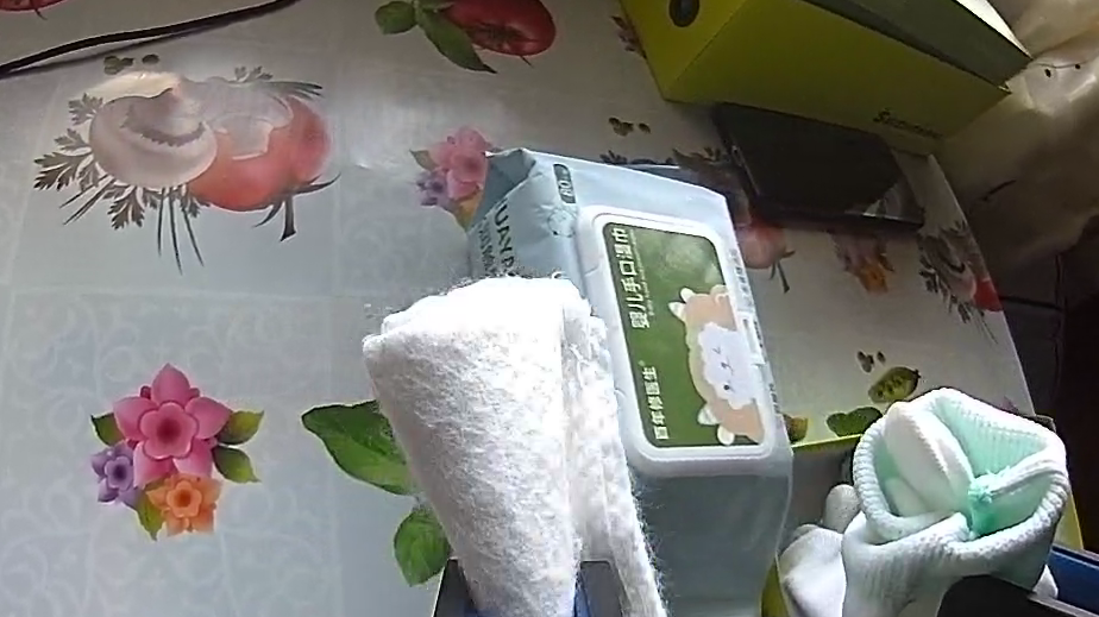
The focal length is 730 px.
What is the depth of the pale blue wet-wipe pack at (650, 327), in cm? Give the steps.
Physical span ≈ 16.5 cm
Edge pixels: (552, 156), (777, 549)
Apparent span = √((777 - 552)² + (549 - 156)²) = 453 px
Distance = focal length × physical span / apparent span = 730 × 16.5 / 453 = 26.6 cm
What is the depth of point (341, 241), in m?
0.275
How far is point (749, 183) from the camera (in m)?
0.377
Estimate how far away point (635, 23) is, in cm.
39.2
